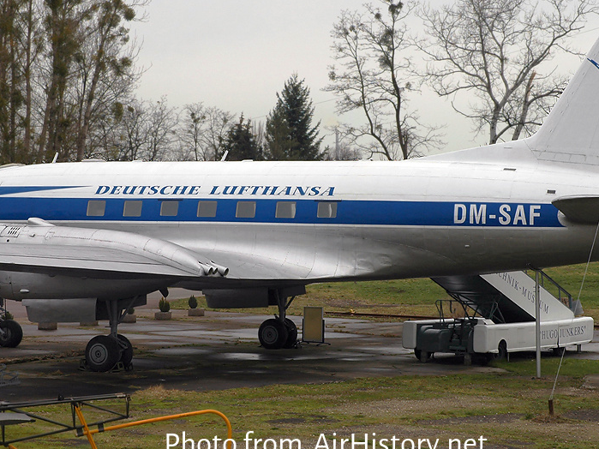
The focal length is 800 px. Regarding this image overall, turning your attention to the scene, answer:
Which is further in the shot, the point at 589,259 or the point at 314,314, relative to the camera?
the point at 314,314

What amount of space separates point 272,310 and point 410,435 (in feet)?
78.7

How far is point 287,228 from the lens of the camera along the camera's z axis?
18.6m

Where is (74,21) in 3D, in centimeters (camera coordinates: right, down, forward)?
(-1261, -1140, 4548)

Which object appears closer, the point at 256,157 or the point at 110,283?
the point at 110,283

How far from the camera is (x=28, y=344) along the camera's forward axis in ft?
76.9

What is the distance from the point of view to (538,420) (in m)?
12.6

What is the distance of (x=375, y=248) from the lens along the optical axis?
706 inches

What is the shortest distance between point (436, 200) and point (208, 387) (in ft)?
20.3

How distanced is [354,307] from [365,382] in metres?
19.4

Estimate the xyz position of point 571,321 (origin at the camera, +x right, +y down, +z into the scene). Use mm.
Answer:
(7199, 2578, 21060)

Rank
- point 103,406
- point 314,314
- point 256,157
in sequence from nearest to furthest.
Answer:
point 103,406
point 314,314
point 256,157

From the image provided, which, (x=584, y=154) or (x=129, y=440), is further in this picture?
(x=584, y=154)

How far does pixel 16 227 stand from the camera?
19230 mm

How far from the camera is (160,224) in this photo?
19.7m

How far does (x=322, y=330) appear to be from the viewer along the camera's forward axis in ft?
78.0

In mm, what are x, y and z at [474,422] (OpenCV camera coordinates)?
(2726, 3093, 12447)

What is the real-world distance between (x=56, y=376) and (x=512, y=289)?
37.3ft

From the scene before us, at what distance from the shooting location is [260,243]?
18.8 metres

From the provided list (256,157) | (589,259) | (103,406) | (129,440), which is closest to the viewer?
(129,440)

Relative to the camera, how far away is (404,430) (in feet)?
38.8

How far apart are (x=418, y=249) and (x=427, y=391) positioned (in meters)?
3.36

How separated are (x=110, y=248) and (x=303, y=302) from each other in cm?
1918
